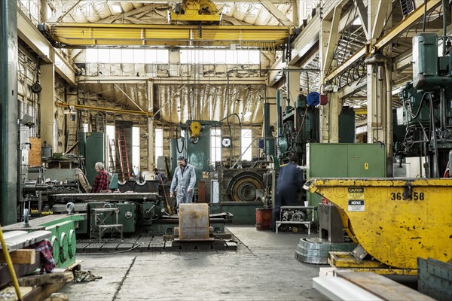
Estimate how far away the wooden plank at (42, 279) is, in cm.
336.1
